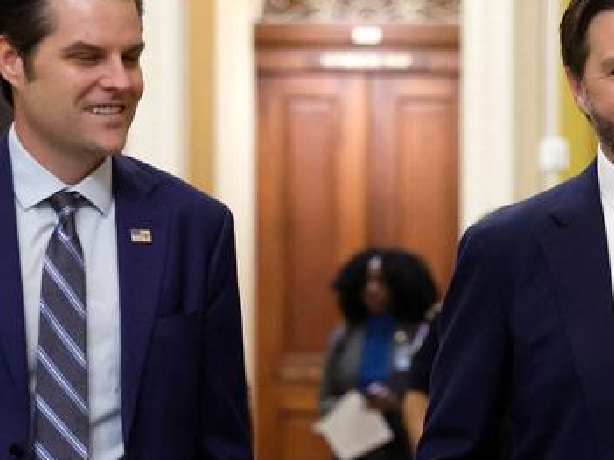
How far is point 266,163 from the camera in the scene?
12.3 meters

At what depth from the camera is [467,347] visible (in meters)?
2.84

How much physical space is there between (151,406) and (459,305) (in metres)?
0.51

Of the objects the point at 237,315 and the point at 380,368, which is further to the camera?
the point at 380,368

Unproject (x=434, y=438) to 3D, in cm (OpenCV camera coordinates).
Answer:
(20, 33, 289)

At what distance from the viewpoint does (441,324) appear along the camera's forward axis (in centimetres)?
296

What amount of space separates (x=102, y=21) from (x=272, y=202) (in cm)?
949

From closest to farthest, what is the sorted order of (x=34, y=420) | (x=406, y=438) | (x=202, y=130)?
(x=34, y=420), (x=406, y=438), (x=202, y=130)

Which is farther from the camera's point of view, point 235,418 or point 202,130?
point 202,130

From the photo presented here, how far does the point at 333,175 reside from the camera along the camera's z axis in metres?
12.4

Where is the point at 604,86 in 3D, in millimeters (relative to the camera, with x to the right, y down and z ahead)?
(457, -220, 2808)

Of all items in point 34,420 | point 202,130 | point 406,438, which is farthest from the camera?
point 202,130

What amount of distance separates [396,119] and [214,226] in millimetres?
9417

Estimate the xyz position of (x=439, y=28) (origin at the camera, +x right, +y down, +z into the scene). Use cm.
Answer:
(88, -133, 1209)

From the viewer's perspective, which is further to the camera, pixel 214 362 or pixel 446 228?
pixel 446 228

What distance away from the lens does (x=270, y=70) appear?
12226 mm

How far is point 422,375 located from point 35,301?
11.7 ft

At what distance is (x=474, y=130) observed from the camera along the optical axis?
27.9 ft

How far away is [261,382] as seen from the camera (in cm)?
1218

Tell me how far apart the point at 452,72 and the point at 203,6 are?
1.73m

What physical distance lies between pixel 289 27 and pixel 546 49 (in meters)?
4.19

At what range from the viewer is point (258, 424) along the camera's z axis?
1216 centimetres

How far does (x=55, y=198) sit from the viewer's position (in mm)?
2884
